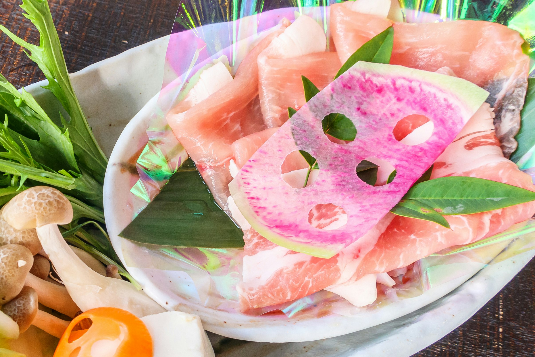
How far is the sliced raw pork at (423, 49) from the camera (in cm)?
47.3
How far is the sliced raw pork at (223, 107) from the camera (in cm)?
49.0
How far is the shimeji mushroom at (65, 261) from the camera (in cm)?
49.2
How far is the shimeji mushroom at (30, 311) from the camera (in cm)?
48.4
